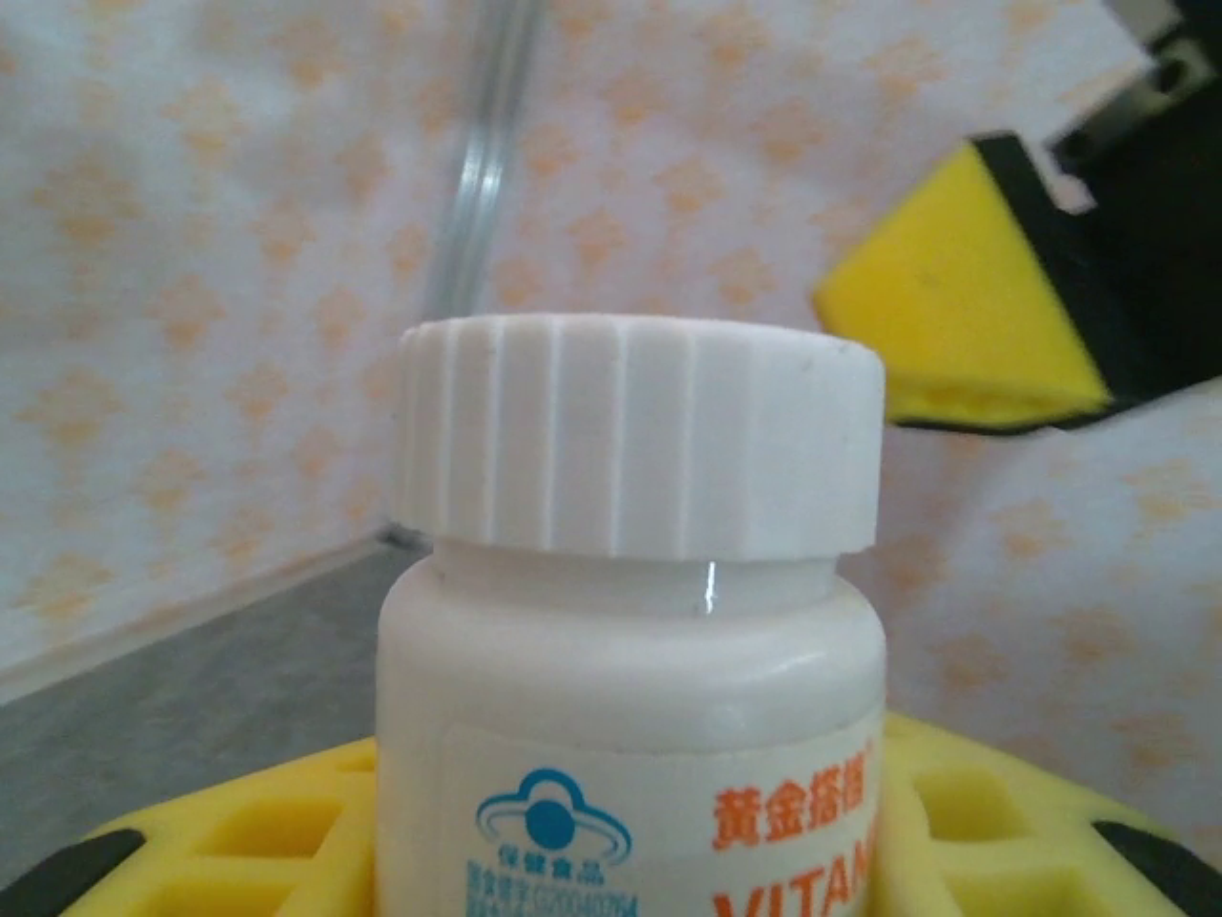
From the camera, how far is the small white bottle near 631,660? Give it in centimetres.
Around 4.9cm.
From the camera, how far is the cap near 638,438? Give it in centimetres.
Around 4.7cm.
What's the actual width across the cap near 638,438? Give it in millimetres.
Something like 15mm.
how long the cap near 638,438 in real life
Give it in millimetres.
It comes to about 37mm.
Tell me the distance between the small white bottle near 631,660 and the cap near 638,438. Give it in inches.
About 0.6in, straight-line.
